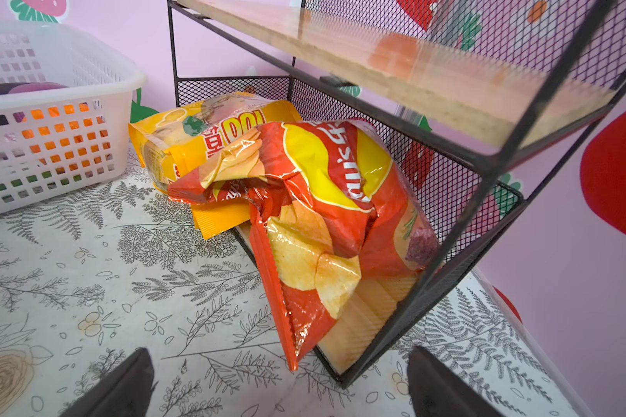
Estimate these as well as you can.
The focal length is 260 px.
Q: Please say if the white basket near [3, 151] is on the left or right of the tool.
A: left
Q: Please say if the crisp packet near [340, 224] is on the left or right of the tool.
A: right
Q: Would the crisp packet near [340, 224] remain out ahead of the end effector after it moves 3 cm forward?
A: Yes.
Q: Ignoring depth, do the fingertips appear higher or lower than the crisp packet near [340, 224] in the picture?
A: Lower.
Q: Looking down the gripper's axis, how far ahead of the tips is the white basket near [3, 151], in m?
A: 0.140
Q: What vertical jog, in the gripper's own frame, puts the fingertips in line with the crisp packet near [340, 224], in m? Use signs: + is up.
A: 0.022
